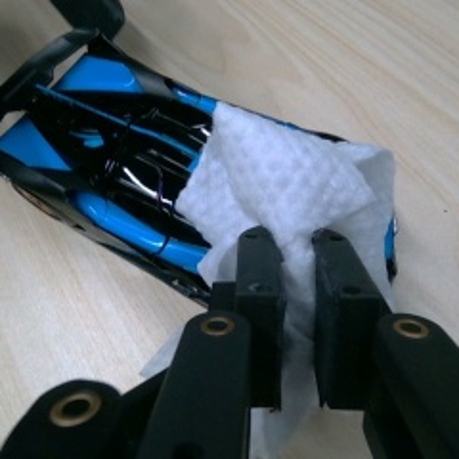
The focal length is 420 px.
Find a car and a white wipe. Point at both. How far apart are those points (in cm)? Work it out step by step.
Car: pixel (98, 153), depth ≈ 14.0 cm
White wipe: pixel (285, 180), depth ≈ 9.3 cm
Difference in the image plane ≈ 6.0 cm
Depth difference = 14.0 - 9.3 = 4.7 cm
Distance = √(difference in the image plane² + depth difference²) = √(6.0² + 4.7²) = 7.6 cm
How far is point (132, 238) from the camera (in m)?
0.129
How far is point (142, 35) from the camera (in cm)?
20.9
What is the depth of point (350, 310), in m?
0.070
